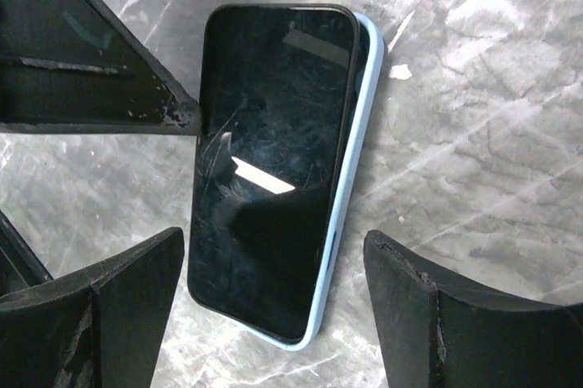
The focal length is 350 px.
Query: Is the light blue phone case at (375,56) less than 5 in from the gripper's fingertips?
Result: yes
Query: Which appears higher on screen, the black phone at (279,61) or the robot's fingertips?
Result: the black phone at (279,61)
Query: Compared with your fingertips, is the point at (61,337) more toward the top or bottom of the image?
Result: bottom
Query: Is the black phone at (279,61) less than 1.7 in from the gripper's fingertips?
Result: no
